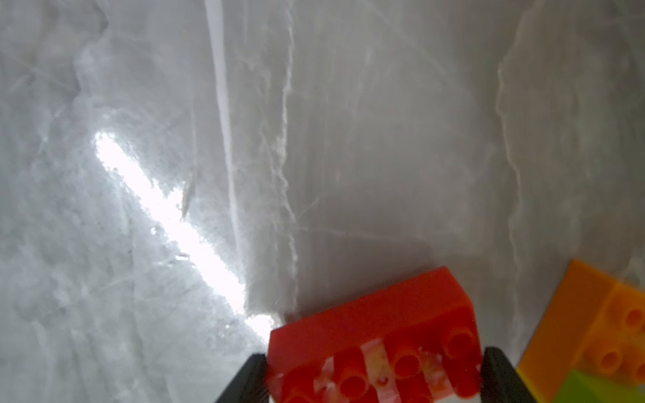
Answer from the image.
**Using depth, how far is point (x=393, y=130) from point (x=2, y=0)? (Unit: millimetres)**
~111 mm

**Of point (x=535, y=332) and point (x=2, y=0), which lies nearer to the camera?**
point (x=2, y=0)

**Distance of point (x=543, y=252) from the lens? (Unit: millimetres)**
~115 mm

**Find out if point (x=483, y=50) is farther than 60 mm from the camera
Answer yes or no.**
yes

